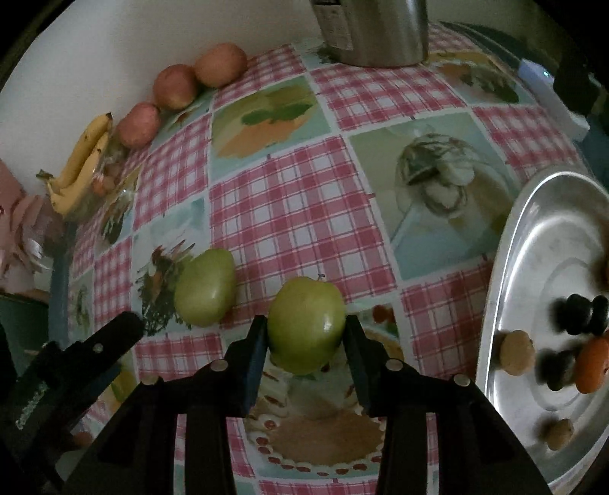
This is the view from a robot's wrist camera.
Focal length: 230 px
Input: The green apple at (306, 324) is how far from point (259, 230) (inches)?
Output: 3.4in
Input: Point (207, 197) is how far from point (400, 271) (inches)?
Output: 6.6in
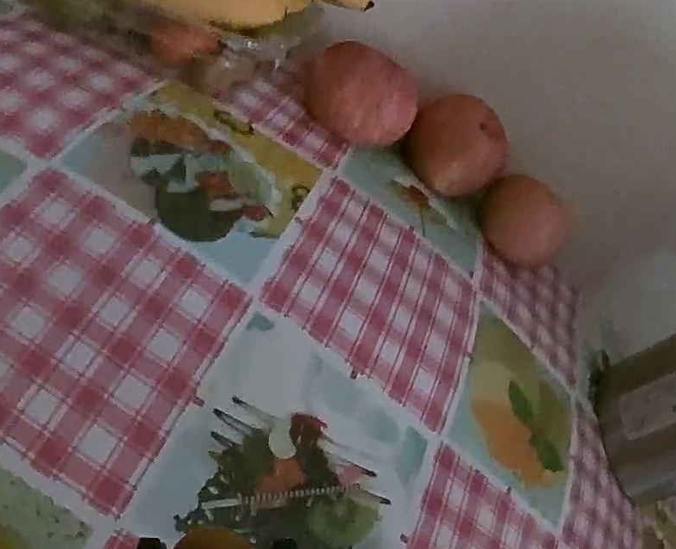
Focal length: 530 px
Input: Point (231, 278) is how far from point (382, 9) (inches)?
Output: 10.6in
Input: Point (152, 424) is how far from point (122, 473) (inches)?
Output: 1.0in
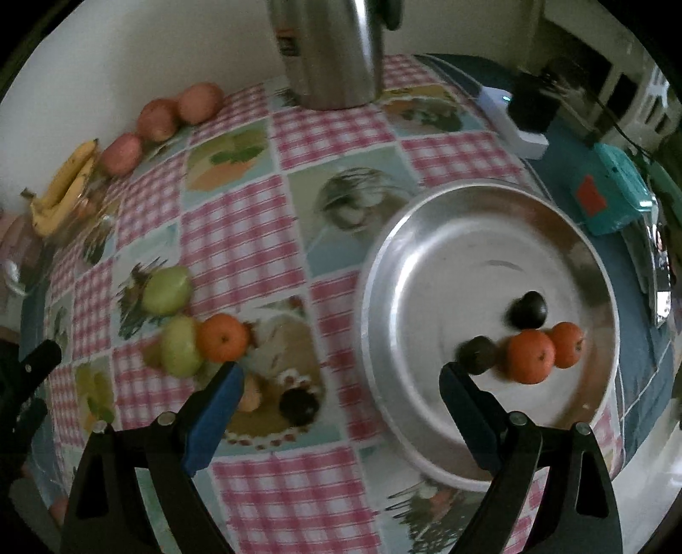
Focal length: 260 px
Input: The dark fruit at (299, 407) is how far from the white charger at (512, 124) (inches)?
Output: 13.8in
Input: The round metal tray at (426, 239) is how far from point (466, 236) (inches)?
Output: 1.5in
